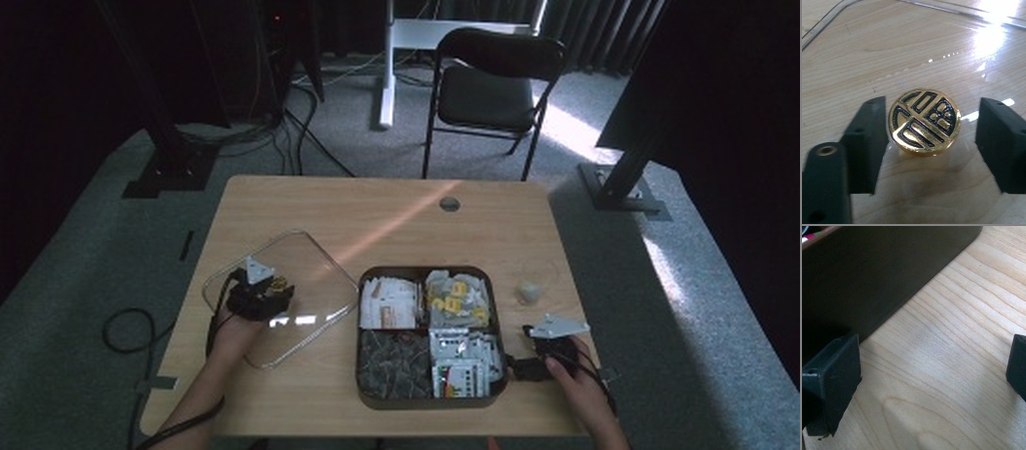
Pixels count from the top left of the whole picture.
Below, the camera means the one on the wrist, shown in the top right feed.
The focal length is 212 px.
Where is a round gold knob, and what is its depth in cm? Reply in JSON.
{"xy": [925, 121], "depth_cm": 9.6}
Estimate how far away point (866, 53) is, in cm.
16.5
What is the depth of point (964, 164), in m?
0.117
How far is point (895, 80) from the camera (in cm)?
14.9
